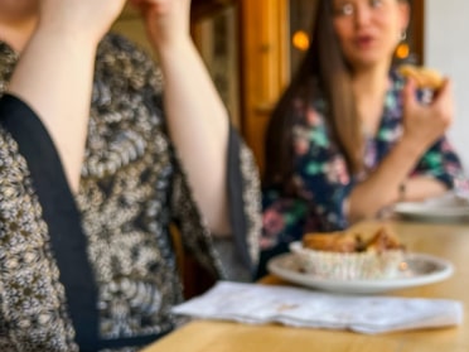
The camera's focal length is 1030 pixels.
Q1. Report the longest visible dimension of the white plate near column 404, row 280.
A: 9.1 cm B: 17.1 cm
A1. B

